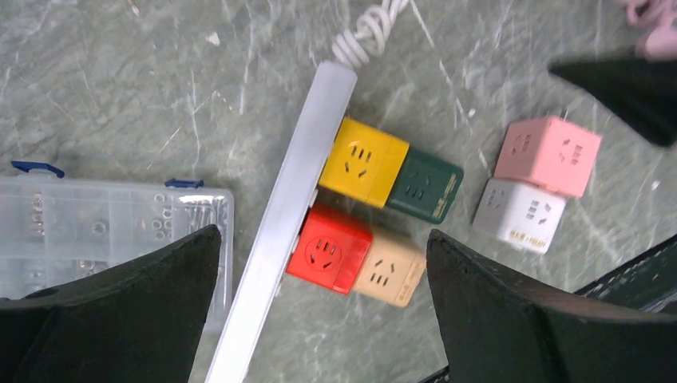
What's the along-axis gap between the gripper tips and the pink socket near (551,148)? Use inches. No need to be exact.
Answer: 6 inches.
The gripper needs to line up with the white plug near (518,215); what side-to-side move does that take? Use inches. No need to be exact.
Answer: 7 inches to the right.
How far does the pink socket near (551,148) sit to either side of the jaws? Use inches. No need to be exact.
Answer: 8 inches to the right.
